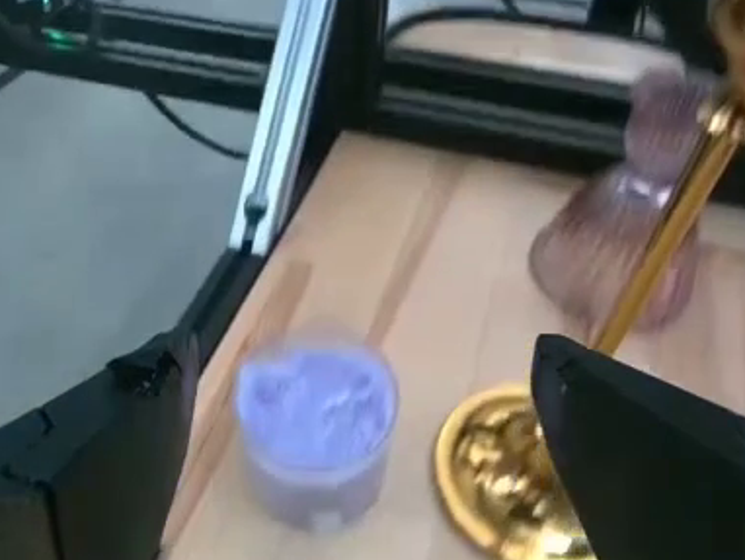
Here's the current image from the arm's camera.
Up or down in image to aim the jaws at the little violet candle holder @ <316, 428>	Down.
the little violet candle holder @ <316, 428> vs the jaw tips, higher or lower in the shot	Lower.
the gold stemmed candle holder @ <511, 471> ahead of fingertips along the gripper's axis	78 millimeters.
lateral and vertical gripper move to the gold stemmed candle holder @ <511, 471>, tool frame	Right: 59 millimeters, down: 89 millimeters.
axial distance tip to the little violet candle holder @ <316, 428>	71 millimeters.
